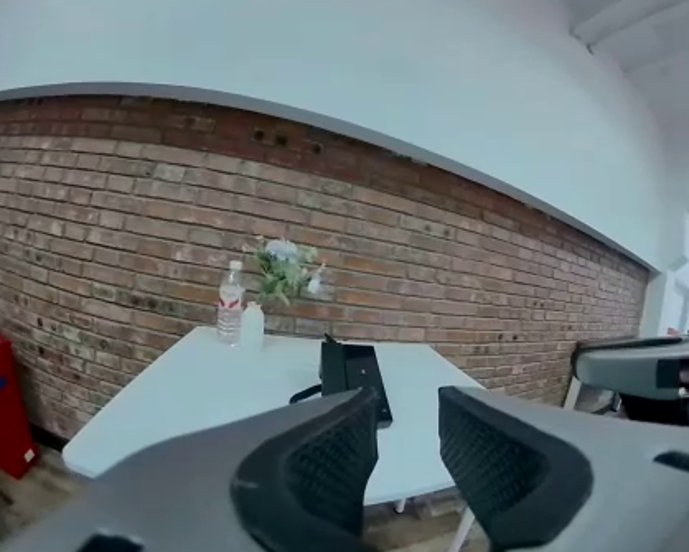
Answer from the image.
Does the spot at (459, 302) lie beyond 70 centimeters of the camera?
yes
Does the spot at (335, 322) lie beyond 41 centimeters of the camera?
yes
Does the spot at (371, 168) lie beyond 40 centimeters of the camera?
yes
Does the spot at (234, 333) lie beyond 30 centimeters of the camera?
yes
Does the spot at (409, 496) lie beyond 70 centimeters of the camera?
no
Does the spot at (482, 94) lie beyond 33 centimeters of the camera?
yes
